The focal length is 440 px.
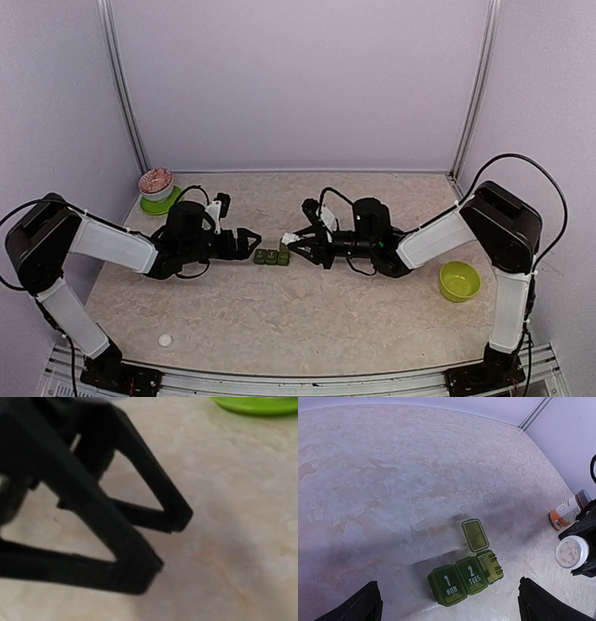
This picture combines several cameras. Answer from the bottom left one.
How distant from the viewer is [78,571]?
0.497 feet

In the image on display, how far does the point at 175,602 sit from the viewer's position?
28.1 cm

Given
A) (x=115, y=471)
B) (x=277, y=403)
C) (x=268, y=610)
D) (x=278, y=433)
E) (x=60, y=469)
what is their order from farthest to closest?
(x=277, y=403) → (x=278, y=433) → (x=115, y=471) → (x=268, y=610) → (x=60, y=469)

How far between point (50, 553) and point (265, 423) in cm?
39.4

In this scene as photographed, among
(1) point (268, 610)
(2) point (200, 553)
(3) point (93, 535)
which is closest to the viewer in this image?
(1) point (268, 610)

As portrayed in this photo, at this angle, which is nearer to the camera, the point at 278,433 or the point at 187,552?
the point at 187,552

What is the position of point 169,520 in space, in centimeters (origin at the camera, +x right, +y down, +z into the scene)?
(1.2, 0.6, 24.6)

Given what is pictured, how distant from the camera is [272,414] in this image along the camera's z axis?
0.511 m

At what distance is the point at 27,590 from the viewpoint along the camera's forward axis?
30.9cm

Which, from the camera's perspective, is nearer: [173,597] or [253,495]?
[173,597]

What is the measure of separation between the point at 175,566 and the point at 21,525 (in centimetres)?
15.1

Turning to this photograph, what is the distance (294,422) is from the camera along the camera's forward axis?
0.488 meters

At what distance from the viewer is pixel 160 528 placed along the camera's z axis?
24.7 cm

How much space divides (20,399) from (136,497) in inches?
9.94

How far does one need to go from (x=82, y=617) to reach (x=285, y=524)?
17.0cm

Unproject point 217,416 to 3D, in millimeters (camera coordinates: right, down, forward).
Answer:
(81, -112, 523)

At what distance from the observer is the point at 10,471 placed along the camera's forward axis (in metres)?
0.140

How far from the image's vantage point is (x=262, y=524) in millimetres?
339

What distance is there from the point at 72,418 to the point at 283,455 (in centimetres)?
27.4

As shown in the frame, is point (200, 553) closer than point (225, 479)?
Yes

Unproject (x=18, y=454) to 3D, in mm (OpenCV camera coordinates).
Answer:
(-41, -17, 138)

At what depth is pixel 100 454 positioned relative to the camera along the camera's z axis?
25.2 centimetres

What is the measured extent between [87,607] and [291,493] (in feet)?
0.654
